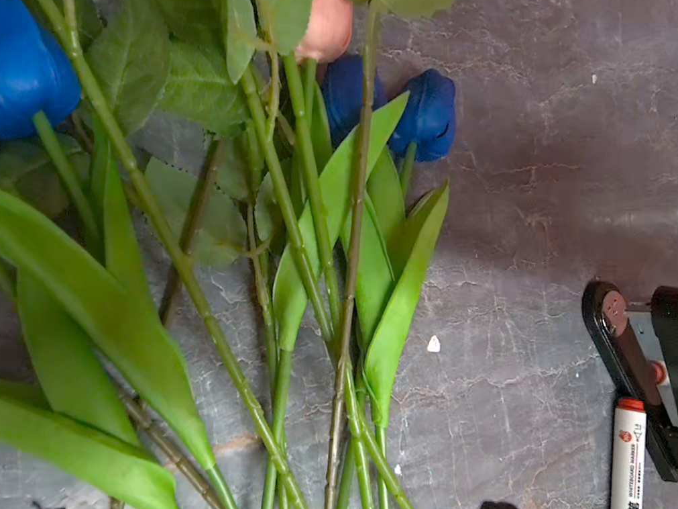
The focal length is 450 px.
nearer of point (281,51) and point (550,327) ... point (281,51)
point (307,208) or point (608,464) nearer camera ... point (307,208)
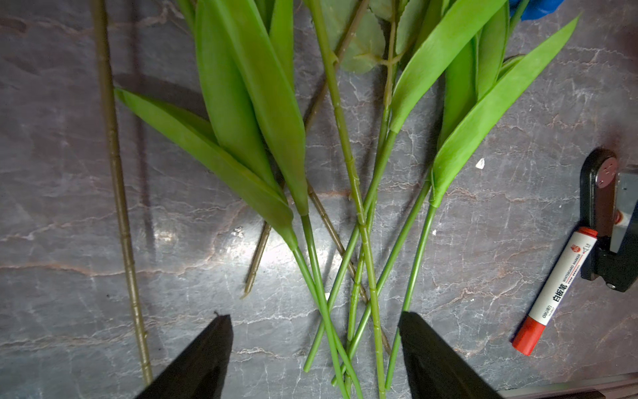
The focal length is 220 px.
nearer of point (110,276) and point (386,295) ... point (110,276)
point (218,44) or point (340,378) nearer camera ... point (218,44)
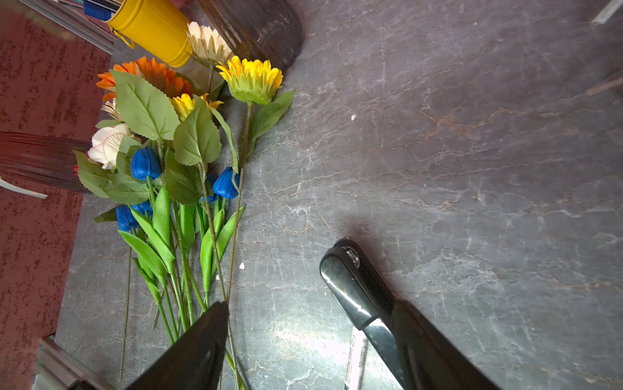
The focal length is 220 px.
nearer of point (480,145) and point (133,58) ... point (480,145)
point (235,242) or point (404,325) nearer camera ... point (404,325)
